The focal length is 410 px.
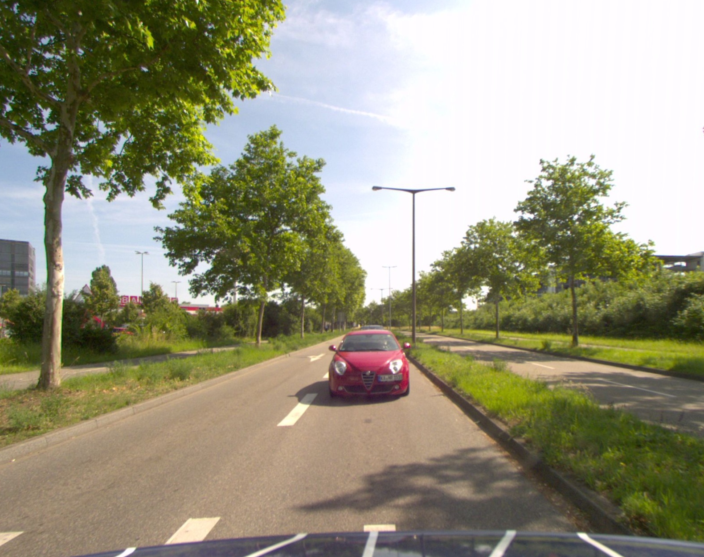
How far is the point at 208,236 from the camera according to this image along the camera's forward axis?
1964 centimetres

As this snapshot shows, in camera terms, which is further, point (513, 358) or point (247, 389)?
point (513, 358)

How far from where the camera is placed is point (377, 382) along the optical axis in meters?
8.29

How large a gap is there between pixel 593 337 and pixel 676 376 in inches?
1068

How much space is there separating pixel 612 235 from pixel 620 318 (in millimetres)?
15298

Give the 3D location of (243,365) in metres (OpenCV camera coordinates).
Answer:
(-4.12, 3.33, 15.49)

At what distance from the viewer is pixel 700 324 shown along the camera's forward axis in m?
26.0

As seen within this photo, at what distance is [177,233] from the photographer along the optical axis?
23.1 metres

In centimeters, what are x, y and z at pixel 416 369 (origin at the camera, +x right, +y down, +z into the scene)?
(234, 330, 1426)

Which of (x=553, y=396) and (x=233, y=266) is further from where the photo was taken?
(x=233, y=266)

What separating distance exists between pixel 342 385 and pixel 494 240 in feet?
103

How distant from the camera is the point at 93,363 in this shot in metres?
18.3

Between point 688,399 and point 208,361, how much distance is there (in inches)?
614

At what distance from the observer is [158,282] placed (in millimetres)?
41825

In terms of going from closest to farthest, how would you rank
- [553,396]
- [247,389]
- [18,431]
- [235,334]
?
1. [18,431]
2. [553,396]
3. [247,389]
4. [235,334]

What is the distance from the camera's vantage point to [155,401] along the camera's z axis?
8.67 m

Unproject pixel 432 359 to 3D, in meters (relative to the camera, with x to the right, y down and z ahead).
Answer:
(3.05, 3.06, 14.86)

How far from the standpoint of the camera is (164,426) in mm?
7124

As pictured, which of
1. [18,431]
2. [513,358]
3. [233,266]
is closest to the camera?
[18,431]

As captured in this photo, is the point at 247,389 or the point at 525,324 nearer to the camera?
the point at 247,389

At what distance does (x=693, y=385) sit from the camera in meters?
11.3

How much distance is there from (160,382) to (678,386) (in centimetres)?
1408

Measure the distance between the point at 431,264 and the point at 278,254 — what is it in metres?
33.1
